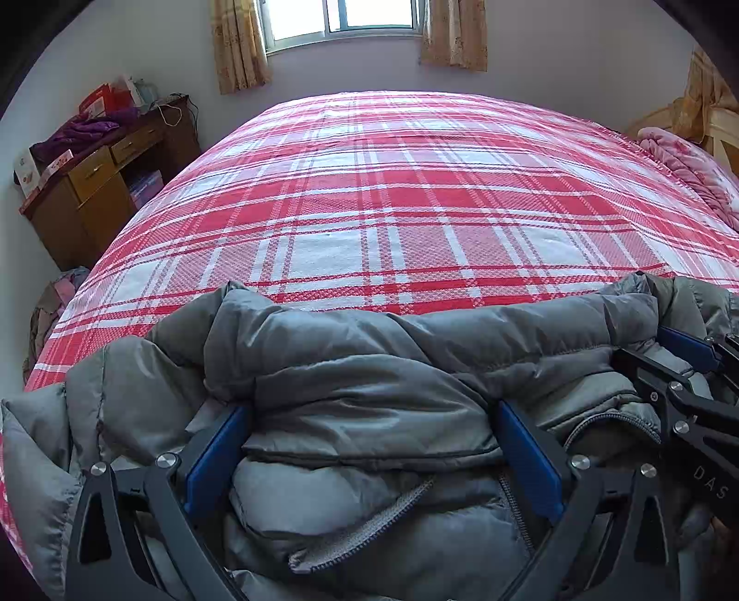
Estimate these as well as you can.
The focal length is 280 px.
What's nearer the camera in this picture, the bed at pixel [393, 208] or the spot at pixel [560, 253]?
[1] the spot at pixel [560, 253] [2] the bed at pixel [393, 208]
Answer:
1
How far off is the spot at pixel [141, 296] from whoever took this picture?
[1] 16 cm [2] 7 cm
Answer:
1
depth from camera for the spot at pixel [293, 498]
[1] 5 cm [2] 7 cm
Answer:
2
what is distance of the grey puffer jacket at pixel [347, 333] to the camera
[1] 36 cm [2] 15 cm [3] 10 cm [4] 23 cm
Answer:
3
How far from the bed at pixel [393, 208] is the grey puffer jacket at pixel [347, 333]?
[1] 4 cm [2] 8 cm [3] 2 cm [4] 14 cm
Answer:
4
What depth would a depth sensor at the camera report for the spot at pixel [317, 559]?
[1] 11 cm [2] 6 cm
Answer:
2
